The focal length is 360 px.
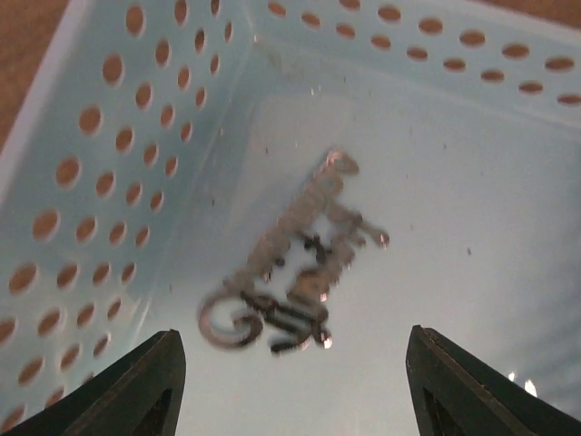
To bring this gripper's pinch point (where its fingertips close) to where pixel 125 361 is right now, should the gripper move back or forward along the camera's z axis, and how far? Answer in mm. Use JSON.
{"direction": "back", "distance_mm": 21}

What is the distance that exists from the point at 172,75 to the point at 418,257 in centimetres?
11.8

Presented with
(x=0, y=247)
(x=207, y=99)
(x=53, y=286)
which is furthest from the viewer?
(x=207, y=99)

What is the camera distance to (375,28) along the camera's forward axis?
133mm

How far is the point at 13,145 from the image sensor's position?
80mm

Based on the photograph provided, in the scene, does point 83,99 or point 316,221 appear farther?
point 316,221

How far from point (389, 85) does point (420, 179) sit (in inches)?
1.73

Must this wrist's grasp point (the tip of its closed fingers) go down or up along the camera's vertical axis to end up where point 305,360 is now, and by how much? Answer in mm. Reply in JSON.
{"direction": "down", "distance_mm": 24}

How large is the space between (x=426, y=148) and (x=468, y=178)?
0.022m

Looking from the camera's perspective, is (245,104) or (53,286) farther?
(245,104)

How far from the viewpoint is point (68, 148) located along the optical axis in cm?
9.1

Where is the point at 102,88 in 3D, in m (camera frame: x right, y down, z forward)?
(-0.051, -0.036, 0.094)

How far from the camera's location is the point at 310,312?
15.1 centimetres

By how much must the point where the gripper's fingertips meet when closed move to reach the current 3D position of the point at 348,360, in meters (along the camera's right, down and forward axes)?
(0.022, 0.024, 0.054)

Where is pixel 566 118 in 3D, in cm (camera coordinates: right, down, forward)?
(11.0, -4.1, 14.2)

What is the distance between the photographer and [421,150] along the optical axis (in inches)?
6.08

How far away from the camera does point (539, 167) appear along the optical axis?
151 mm

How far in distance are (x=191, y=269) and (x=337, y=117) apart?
9.3 cm

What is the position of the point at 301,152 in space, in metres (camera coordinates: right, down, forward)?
(0.003, -0.031, 0.158)

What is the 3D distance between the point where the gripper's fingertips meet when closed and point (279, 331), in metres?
0.058

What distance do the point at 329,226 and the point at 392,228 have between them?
27mm

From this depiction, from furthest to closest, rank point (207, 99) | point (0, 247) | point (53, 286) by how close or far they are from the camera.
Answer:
point (207, 99), point (53, 286), point (0, 247)

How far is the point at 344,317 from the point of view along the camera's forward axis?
0.495 ft

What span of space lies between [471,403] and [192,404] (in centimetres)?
12.4

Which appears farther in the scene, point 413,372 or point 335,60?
point 335,60

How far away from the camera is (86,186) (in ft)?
0.333

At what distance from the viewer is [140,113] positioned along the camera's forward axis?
0.112m
